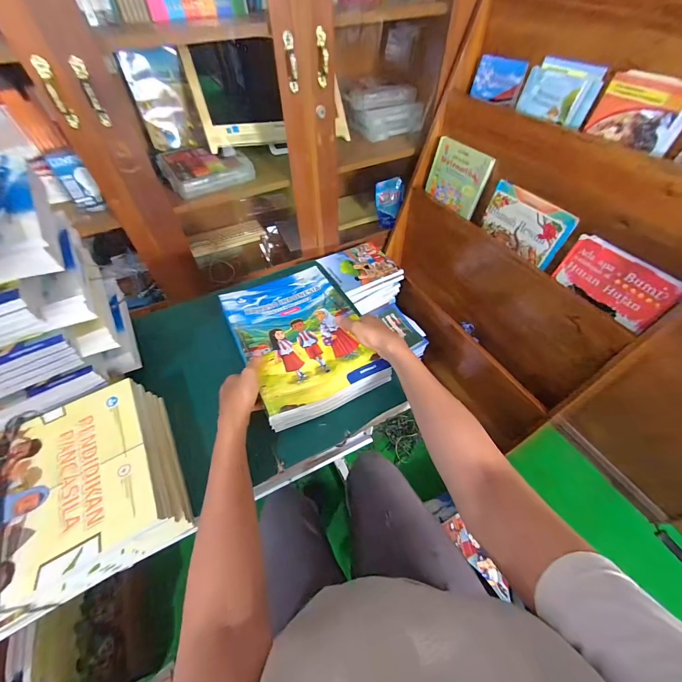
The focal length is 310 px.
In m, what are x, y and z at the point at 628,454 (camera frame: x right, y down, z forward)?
(0.863, 0.342, 0.942)

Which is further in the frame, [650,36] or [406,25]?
[406,25]

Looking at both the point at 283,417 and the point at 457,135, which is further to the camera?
the point at 457,135

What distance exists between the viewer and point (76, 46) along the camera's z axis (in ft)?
1.928

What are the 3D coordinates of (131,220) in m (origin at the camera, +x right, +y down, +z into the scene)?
(-0.548, -0.314, 0.818)

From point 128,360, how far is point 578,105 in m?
1.047

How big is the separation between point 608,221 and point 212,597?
101.3 centimetres

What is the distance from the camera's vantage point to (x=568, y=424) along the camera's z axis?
109.8 cm

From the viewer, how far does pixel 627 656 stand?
0.644 ft

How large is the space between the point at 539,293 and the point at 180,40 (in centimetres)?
110.6

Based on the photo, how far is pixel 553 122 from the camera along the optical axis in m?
0.722

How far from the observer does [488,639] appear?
0.237 m

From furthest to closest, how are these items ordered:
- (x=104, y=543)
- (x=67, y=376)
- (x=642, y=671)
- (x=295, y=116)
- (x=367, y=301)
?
(x=367, y=301) > (x=295, y=116) > (x=67, y=376) > (x=104, y=543) > (x=642, y=671)

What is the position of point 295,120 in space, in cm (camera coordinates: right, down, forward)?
(-11.9, -57.5, 81.5)

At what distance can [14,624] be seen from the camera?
0.331 meters

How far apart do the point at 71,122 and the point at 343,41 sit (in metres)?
1.144

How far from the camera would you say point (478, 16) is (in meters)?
0.812

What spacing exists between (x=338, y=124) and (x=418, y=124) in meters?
0.271

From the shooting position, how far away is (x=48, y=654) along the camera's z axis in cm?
61.4

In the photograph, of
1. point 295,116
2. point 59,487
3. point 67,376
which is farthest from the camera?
point 295,116

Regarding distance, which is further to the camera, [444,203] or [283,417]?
[444,203]

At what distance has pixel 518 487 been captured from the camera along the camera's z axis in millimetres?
328

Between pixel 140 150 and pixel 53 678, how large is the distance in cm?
110.0
